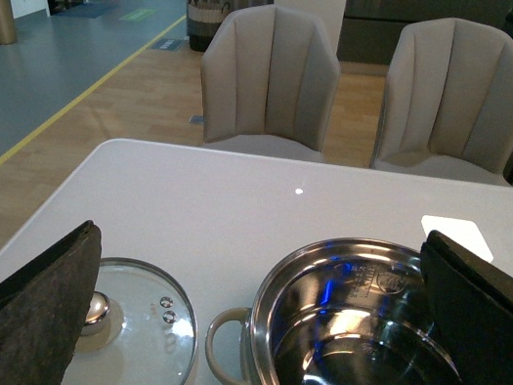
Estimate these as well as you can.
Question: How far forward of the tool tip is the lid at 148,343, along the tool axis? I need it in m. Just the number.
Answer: 0.206

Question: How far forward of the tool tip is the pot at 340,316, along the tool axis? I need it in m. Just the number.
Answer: 0.191

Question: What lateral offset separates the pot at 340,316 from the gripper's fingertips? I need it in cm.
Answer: right 11.3

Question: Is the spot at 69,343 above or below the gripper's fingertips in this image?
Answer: below

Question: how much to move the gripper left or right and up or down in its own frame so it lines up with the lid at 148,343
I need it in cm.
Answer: left 9.8; down 34.7

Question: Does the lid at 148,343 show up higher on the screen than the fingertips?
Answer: no

